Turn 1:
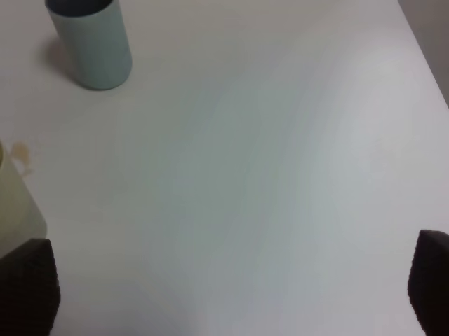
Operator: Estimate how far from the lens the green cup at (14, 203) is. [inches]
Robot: 11.7 in.
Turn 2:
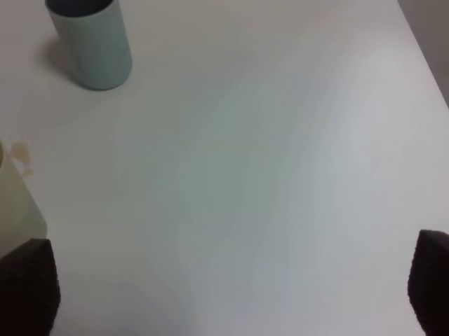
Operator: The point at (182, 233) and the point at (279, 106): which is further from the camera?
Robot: The point at (279, 106).
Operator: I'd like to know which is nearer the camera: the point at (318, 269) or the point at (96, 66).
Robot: The point at (318, 269).
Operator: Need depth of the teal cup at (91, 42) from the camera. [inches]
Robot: 16.0 in.
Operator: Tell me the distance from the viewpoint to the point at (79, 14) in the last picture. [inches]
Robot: 16.9 in.
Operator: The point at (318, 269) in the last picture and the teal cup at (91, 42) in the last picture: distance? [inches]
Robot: 11.5 in.
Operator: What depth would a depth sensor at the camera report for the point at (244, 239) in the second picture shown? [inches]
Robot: 14.1 in.
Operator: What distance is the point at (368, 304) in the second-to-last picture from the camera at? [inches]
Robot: 12.8 in.
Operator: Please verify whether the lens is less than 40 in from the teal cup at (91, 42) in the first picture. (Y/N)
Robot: Y.
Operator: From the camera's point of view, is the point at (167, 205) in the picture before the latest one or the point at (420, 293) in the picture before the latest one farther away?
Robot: The point at (167, 205) in the picture before the latest one.
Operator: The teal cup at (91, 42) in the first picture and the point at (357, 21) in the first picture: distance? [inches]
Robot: 13.2 in.
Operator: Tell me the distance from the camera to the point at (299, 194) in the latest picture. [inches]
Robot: 15.2 in.
